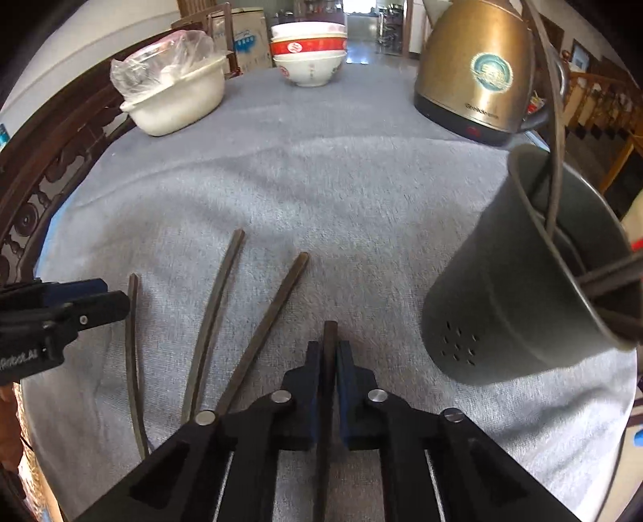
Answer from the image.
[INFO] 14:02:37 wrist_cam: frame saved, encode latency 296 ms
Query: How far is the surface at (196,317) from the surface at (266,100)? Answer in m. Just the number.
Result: 0.318
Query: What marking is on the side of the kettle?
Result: A round teal emblem
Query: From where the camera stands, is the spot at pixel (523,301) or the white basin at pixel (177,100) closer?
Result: spot at pixel (523,301)
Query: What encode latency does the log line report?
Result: The log line reports an encode latency of 296 ms.
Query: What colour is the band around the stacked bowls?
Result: Red
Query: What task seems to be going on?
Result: The gripper seems to be picking up dark chopsticks from the table, perhaps to put them in the grey holder.
